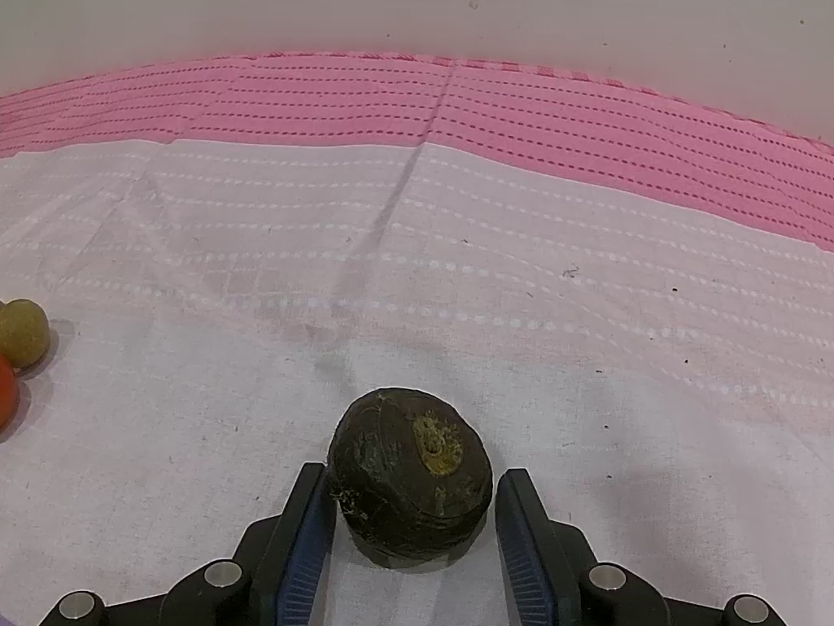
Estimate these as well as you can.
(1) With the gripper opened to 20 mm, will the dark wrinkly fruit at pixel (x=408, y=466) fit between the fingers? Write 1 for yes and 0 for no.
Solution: 0
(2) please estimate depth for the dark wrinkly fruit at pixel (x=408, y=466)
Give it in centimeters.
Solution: Depth: 10.1 cm.
